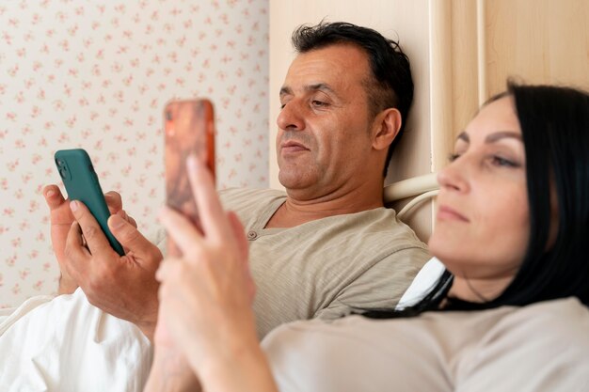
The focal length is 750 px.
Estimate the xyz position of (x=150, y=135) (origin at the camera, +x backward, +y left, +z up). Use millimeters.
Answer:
(-2465, 474, 197)

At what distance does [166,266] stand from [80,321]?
680mm

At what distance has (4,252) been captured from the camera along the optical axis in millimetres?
2320

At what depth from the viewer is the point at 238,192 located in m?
1.87

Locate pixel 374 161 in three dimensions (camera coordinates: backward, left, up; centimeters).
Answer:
(-167, -18, 8)

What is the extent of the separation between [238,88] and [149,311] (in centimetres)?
148

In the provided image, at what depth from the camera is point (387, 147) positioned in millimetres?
1663

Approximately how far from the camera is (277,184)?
2.39 m

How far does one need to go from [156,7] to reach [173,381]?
75.5 inches

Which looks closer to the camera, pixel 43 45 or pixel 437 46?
pixel 437 46

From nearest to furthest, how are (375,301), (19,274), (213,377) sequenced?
1. (213,377)
2. (375,301)
3. (19,274)

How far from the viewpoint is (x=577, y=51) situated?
1.51m

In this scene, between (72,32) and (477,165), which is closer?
(477,165)

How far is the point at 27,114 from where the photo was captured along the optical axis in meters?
2.36

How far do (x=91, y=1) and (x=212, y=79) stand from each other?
1.50 ft

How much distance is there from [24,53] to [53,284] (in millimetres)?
735

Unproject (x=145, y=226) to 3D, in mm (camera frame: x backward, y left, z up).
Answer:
(-2469, 490, -99)

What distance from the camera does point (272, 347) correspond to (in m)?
0.82

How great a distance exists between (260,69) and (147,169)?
0.52 metres

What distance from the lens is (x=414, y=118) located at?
1641mm

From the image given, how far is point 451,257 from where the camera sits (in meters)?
0.87

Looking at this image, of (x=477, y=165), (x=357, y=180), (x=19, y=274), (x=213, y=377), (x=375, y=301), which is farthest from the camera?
(x=19, y=274)

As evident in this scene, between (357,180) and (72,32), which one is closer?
(357,180)
